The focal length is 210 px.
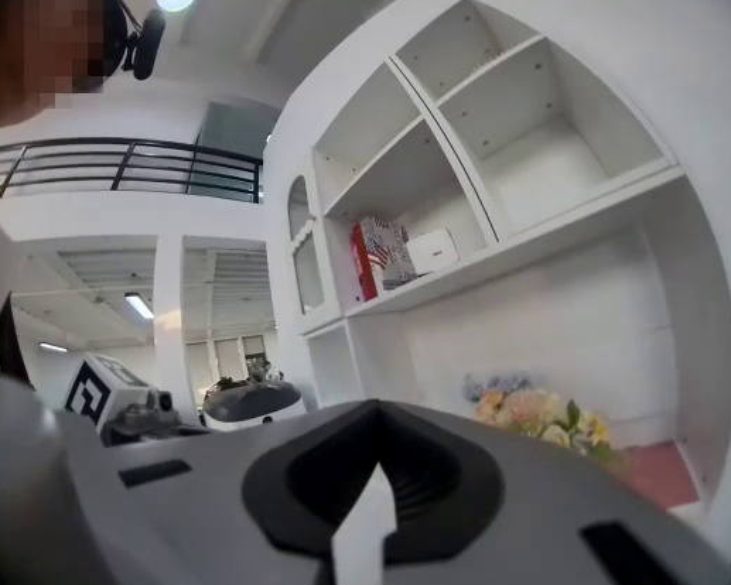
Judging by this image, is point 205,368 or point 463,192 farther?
point 205,368

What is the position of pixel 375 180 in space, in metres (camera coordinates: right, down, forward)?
(0.022, -0.297, 0.530)

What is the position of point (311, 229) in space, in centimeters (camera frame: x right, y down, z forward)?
(-17.4, -20.3, 67.4)

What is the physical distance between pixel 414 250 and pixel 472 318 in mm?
294

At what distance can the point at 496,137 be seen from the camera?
412mm

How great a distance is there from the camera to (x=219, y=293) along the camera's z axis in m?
3.149

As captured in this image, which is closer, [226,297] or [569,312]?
[569,312]

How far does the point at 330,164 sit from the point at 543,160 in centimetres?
68.7

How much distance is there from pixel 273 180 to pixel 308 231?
63.57 inches

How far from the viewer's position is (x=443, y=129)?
33.0cm

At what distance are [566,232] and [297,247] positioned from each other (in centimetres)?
76.4

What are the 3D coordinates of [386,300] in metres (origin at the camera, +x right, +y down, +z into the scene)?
(0.045, 0.017, 0.458)

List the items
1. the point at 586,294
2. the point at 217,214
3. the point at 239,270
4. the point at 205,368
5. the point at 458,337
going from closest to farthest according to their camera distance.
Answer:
the point at 586,294, the point at 458,337, the point at 217,214, the point at 239,270, the point at 205,368

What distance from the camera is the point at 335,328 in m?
0.609

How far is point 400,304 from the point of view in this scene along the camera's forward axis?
56.7 centimetres

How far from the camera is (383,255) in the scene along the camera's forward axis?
1.934ft

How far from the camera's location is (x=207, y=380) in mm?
5302

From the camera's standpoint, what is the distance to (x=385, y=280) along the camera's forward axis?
1.825ft

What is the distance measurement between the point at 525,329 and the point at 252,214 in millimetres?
2361

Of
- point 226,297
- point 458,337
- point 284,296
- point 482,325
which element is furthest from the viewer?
point 226,297

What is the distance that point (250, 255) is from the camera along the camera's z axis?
235.6 cm

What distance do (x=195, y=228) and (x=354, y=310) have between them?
193.0 cm
